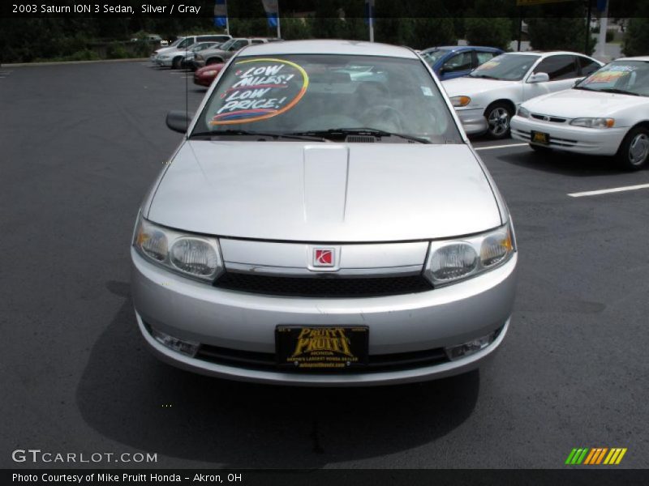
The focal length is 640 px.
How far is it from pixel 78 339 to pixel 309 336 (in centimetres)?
176

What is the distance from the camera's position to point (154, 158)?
8914mm

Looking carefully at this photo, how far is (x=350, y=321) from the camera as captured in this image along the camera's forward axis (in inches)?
95.8

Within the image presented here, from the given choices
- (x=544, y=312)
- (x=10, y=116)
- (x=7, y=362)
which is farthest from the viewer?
(x=10, y=116)

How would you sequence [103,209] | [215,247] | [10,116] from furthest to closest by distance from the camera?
[10,116] → [103,209] → [215,247]

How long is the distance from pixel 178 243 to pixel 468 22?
31.8 m

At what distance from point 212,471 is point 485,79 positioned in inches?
388

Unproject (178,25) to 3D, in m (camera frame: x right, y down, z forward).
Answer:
(-12.92, -19.22, 56.84)

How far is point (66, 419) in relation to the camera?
2.85 meters

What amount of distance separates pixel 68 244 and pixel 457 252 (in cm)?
365

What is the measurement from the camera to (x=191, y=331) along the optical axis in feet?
8.36

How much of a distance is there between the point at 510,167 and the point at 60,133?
24.6 feet

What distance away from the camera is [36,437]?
2.72 m

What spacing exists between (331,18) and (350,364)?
40756 mm

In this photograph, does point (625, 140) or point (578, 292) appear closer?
point (578, 292)

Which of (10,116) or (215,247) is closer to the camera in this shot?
(215,247)

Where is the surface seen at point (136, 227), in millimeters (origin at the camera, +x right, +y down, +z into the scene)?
(-863, -73, 2961)

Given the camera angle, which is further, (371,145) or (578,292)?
(578,292)

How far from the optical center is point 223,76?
4230 millimetres

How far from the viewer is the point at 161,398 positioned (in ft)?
9.89

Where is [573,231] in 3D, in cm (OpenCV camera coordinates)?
(218, -10, 565)

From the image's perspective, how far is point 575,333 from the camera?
3.73m

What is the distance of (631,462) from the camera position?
2.61 m
